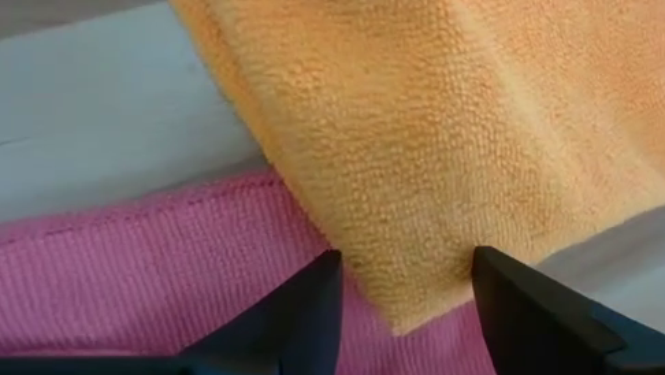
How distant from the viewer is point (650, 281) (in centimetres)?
15.8

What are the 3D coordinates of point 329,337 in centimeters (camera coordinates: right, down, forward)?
(-0.1, 2.9, 8.5)

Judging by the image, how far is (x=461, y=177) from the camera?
0.12 metres

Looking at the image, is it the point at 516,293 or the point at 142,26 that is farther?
the point at 142,26

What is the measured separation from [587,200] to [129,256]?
0.13m

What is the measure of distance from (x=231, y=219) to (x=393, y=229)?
42mm

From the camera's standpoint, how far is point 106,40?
4.41 inches

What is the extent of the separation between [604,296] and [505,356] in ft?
0.32

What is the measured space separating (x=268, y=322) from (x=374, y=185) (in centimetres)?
5.4

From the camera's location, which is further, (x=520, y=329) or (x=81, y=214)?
(x=81, y=214)

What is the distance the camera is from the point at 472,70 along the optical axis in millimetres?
116

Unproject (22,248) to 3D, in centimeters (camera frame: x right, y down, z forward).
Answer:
(-7.2, 1.4, 10.8)

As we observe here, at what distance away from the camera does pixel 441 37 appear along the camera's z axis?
0.11 metres

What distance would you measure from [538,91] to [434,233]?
2.19 inches

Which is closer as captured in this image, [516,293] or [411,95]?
[516,293]

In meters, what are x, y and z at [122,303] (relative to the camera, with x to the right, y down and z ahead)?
(-0.051, 0.028, 0.112)

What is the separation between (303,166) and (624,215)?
0.357 feet

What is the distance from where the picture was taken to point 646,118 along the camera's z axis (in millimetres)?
142

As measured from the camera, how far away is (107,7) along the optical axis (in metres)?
0.11

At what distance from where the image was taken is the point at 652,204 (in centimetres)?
14.3

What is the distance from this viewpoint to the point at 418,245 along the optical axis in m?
0.12
